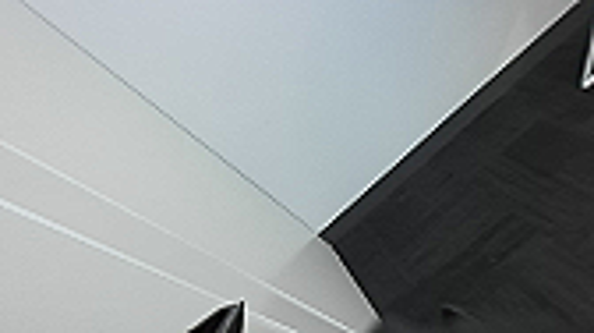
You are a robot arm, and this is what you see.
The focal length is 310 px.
Input: How far from the white panel near [132, 221] is the dark floor near [496, 203], in cm? No need to be exact. Number only.
Output: 106
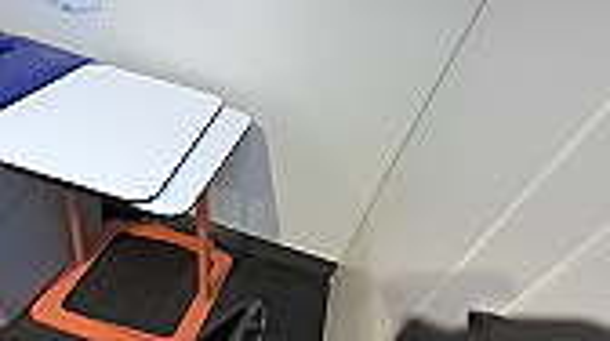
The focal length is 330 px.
Input: How far from the white wardrobe panel near [473, 165] is the spot at [186, 136], in cm? No need to be exact. Number only.
Output: 60
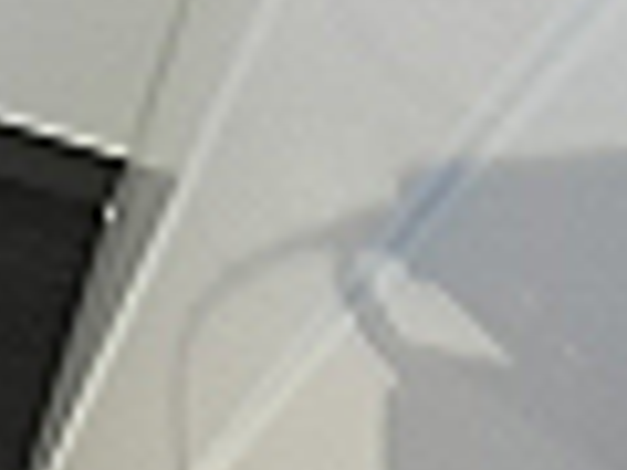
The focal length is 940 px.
Input: How far from the spot at [99, 120] is the spot at [15, 57], in cm? No need to be exact. Number only.
Output: 12
